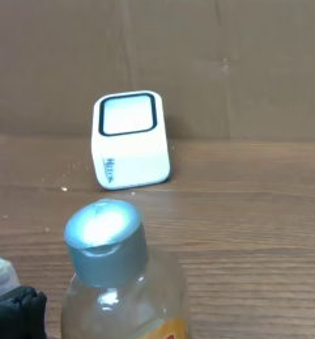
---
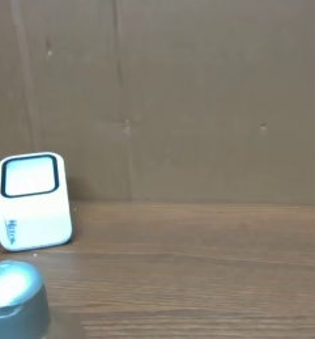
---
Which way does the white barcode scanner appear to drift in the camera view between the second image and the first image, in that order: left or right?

right

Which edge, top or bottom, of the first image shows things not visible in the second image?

bottom

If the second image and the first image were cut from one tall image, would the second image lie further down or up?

up

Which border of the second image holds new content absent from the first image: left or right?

right

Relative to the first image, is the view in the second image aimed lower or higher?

higher

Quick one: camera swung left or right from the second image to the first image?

left

